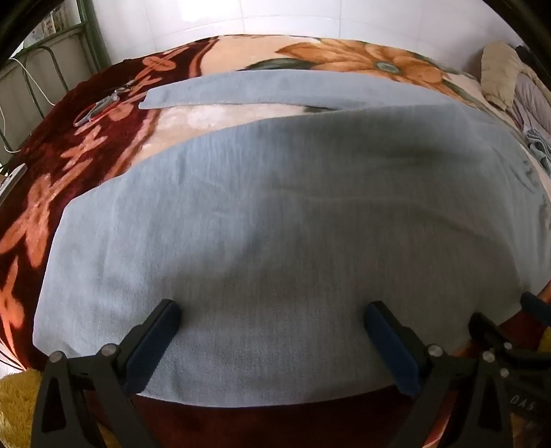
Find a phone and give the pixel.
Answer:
[9, 187]

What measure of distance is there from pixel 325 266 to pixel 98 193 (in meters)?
0.177

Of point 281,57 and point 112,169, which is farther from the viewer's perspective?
point 281,57

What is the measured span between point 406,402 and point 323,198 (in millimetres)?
131

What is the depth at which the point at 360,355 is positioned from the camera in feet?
0.282

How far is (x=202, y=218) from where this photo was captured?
0.125 m

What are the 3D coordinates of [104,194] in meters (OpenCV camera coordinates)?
(-0.133, -0.025, 0.135)

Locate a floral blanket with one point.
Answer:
(64, 180)

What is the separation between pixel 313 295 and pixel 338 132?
103 millimetres

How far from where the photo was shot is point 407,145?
0.446 feet

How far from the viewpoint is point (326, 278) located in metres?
0.106

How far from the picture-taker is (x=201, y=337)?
90 mm

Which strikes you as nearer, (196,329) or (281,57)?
(196,329)

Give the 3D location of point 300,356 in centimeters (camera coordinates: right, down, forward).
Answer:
(1.2, 5.9, 8.7)

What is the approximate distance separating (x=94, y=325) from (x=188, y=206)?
0.098 metres

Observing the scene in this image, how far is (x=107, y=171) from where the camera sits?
0.161 meters

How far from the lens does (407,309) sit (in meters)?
0.097

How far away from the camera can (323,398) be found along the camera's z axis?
0.077 m

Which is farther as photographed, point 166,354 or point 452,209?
point 452,209
